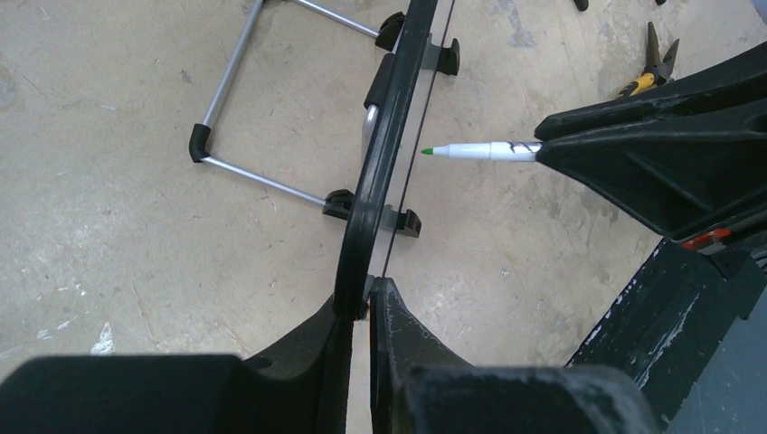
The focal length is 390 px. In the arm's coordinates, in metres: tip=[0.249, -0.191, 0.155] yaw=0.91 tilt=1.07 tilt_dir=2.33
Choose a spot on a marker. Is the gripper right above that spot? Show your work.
Marker: pixel (479, 150)
Going straight down, the gripper lands at: (323, 291)
Error right in the image ≈ 0.061 m
Error up in the image ≈ 0.069 m
Image right, in the arm's axes = (cos(yaw), sin(yaw)) = (cos(0.91), sin(0.91)) = (0.614, 0.790)
Image up, in the arm's axes = (-sin(yaw), cos(yaw)) = (-0.790, 0.614)
Move = error right × image right + error up × image up = 0.061 × (0.614, 0.790) + 0.069 × (-0.790, 0.614) = (-0.017, 0.091) m
Target = tip + move = (0.249, -0.191) + (-0.017, 0.091) = (0.232, -0.100) m
Length of the move = √((-0.017)² + 0.091²) = 0.093 m
Lined up (within 0.02 m)? 0.093 ≥ 0.02, so no
